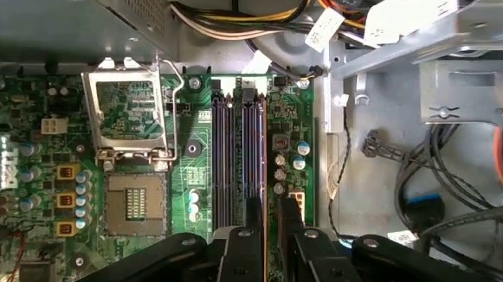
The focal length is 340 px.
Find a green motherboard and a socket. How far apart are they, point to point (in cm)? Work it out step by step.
Green motherboard: pixel (44, 181), depth ≈ 22.7 cm
Socket: pixel (134, 201), depth ≈ 22.6 cm
Difference across the image ≈ 6.2 cm
Depth difference = 22.7 - 22.6 = 0.1 cm
Total distance = √(difference across the image² + depth difference²) = √(6.2² + 0.1²) = 6.2 cm
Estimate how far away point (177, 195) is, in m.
0.228
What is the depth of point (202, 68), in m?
0.239
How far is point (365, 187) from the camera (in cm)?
24.4
